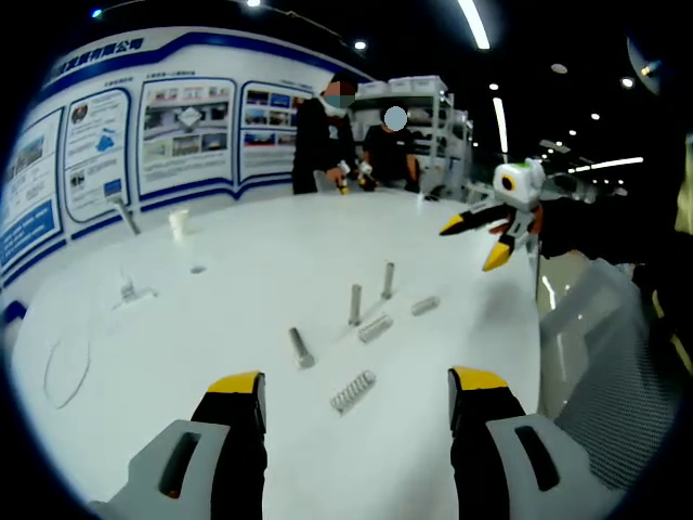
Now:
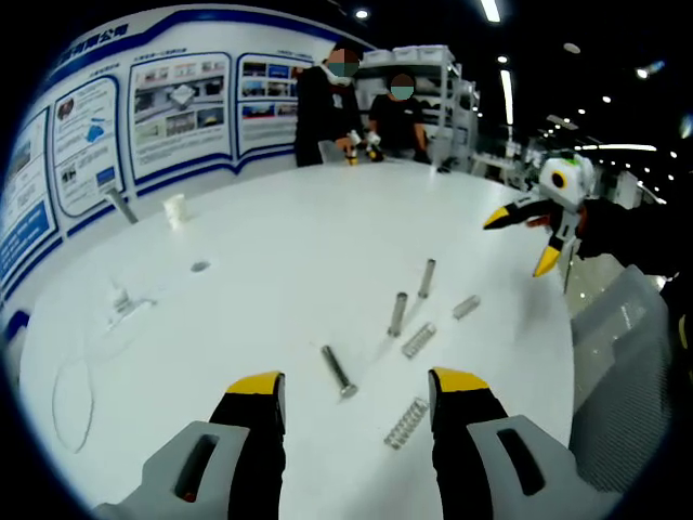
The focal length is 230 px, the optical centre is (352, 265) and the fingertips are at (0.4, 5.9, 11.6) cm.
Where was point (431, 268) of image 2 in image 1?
[391, 270]
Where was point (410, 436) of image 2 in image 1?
[356, 402]
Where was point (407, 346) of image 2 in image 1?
[363, 332]
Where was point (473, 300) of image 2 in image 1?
[433, 300]
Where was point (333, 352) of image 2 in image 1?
[299, 332]
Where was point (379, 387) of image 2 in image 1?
[334, 361]
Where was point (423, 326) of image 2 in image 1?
[380, 318]
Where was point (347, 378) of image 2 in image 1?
[307, 352]
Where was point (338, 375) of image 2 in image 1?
[300, 348]
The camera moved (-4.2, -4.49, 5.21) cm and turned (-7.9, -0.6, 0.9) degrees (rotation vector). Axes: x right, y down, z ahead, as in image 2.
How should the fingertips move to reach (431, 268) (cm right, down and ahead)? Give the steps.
Same point in image 1: (391, 270)
Lens distortion: too large to triangulate
Estimated depth ~ 28.2 cm
Right of the camera ~ 10.2 cm
Down from the camera ~ 0.3 cm
Offset = (right, down, depth) - fingertips = (10.2, 0.3, 28.2) - (0.4, 5.9, 11.6) = (9.8, -5.6, 16.6) cm
Is that point where the fingertips would close? no
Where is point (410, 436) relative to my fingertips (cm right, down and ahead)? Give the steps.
Same point in image 1: (356, 402)
Lens distortion: too large to triangulate
Estimated depth ~ 15.4 cm
Right of the camera ~ 5.1 cm
Down from the camera ~ 14.8 cm
Offset = (right, down, depth) - fingertips = (5.1, 14.8, 15.4) - (0.4, 5.9, 11.6) = (4.7, 8.9, 3.8) cm
Is that point where the fingertips would close? no
